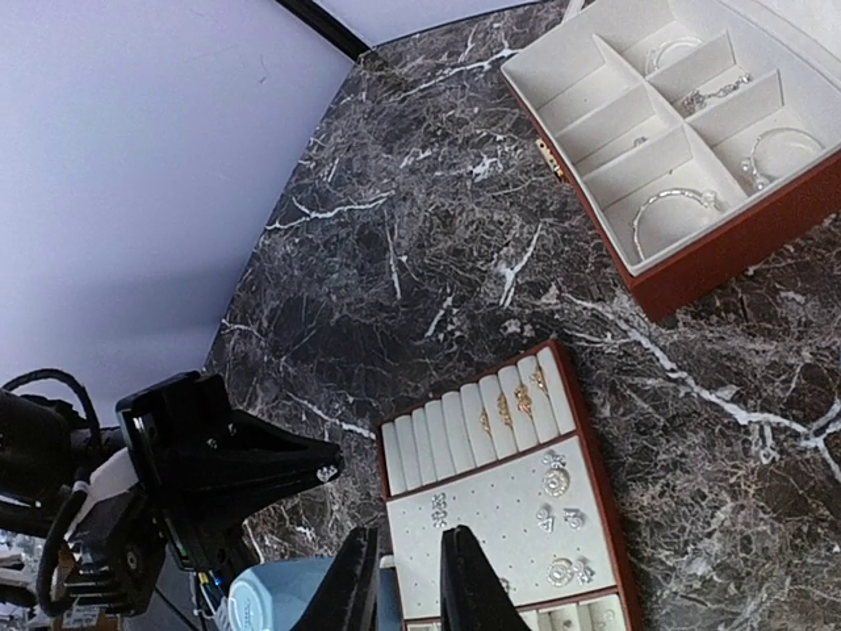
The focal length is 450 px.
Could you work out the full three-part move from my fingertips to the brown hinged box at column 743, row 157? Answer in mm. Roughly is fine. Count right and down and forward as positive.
(215, -84, 184)
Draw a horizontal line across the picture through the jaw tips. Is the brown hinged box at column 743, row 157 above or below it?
above
